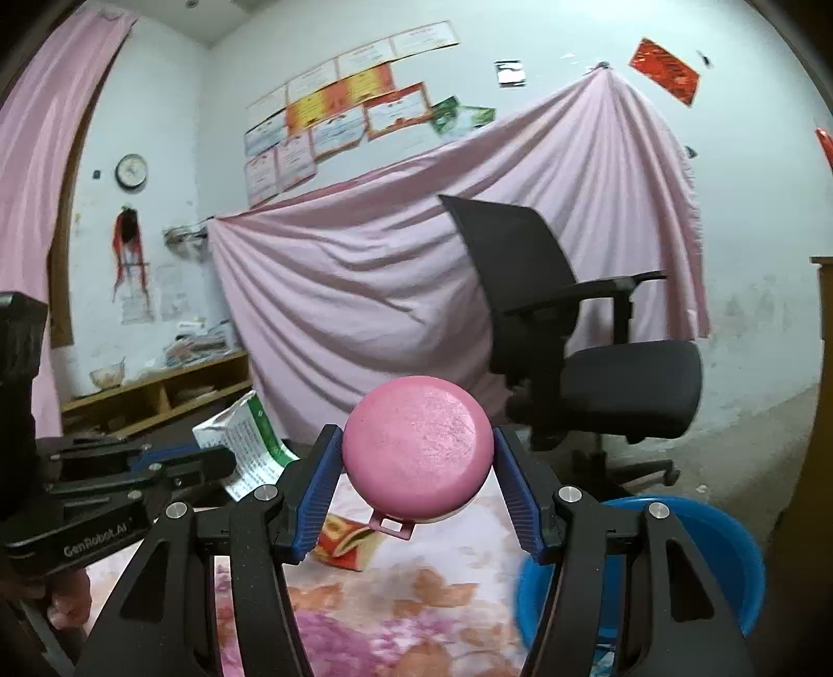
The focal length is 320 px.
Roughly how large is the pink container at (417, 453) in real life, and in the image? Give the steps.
Actual size ≈ 5.3 cm
Opposite edges: (352, 485), (485, 413)
Size in the image = √((485 - 352)² + (485 - 413)²) = 151 px
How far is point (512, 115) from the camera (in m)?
0.856
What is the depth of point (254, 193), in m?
1.246
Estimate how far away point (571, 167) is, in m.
0.858
